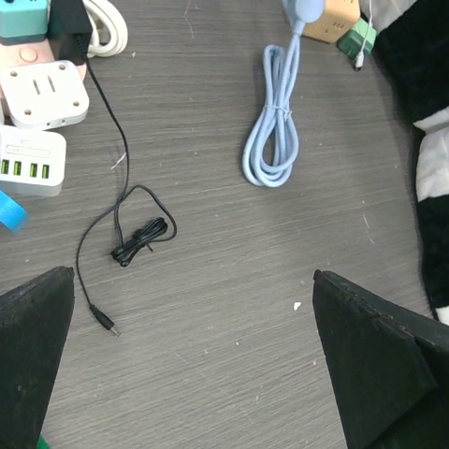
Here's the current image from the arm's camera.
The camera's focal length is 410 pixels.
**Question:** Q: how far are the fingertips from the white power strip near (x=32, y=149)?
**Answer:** approx. 0.245 meters

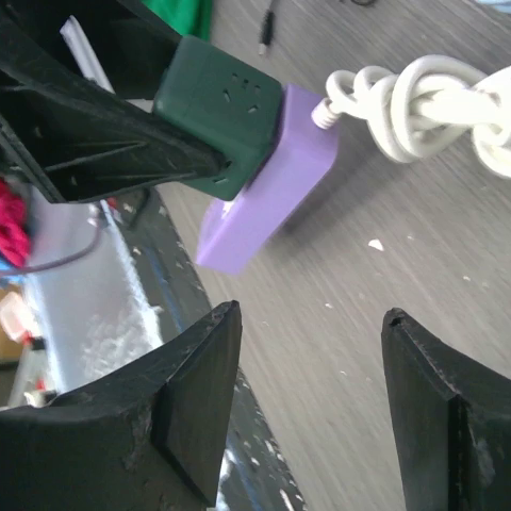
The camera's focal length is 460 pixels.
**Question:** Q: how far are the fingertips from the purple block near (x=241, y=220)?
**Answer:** approx. 0.149 meters

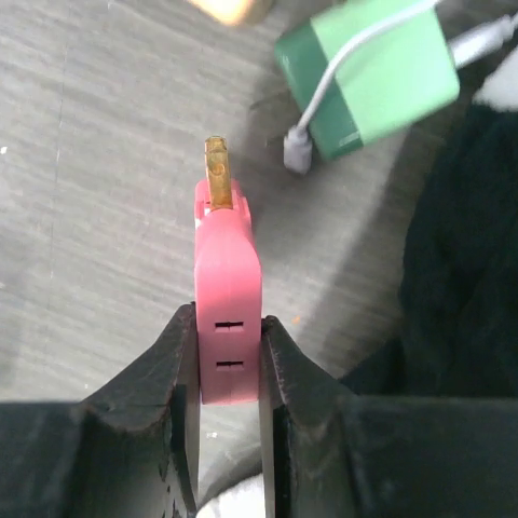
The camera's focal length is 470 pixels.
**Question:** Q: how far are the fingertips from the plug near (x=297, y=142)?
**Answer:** approx. 0.065 meters

